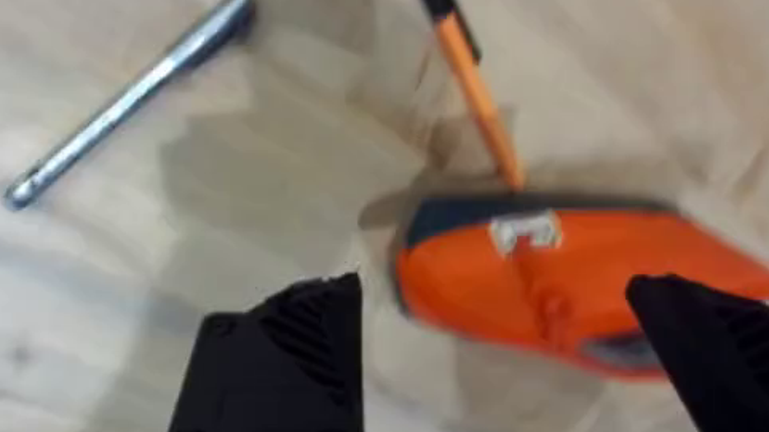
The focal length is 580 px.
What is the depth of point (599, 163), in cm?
36.7
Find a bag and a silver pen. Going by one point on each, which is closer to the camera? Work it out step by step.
Bag: at (562, 276), depth ≈ 30.0 cm
Silver pen: at (123, 102), depth ≈ 26.1 cm
Compare the depths: 26.1 < 30.0
Answer: silver pen
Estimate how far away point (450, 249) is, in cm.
30.8
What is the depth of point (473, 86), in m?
0.31
